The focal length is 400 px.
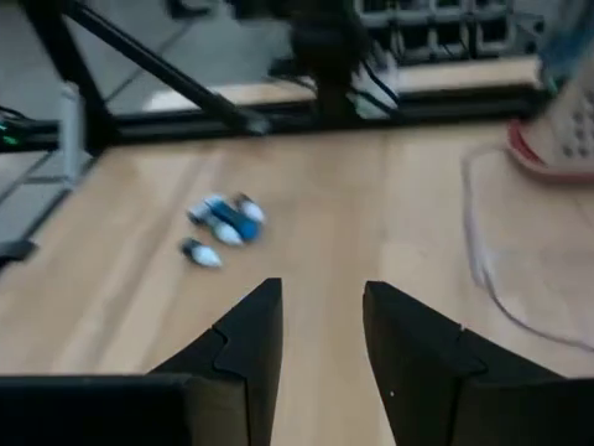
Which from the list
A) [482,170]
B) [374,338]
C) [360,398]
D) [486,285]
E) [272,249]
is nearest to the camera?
[374,338]

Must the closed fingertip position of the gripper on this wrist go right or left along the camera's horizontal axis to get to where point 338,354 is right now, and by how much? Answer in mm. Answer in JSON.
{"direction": "right", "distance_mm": 26}

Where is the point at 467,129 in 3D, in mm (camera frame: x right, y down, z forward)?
(216, -119, 518)

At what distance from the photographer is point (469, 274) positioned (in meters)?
0.35

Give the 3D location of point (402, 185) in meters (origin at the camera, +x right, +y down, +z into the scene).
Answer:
(0.118, -0.042, 0.454)

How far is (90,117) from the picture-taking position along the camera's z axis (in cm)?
59.2

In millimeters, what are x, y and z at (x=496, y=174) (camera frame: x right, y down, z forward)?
(217, -53, 444)

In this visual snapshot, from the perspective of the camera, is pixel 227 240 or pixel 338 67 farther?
pixel 338 67

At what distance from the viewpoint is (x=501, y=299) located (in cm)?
32.9

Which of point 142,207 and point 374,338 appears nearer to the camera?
point 374,338

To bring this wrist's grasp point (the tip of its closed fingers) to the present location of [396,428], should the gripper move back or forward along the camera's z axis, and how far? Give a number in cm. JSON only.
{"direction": "back", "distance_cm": 2.5}

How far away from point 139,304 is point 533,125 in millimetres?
448

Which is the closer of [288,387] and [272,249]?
[288,387]

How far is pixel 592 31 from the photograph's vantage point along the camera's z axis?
341mm

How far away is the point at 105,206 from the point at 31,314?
0.17 m

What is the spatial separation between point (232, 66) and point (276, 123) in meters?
2.36

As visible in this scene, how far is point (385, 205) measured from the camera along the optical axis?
0.44 metres

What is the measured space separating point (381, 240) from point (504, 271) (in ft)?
0.36

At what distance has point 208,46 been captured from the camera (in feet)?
10.06

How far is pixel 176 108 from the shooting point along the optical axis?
0.66 meters

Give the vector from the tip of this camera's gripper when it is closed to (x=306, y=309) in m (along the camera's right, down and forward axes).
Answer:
(0.001, 0.056, 0.242)

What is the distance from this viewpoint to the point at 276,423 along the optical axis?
0.928ft

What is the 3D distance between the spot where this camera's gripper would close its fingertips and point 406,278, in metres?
0.27

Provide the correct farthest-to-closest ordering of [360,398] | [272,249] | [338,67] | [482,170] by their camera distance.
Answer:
[338,67] → [482,170] → [272,249] → [360,398]

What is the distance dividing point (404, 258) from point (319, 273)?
0.08 meters

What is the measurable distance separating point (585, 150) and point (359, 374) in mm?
312

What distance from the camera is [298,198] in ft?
1.53
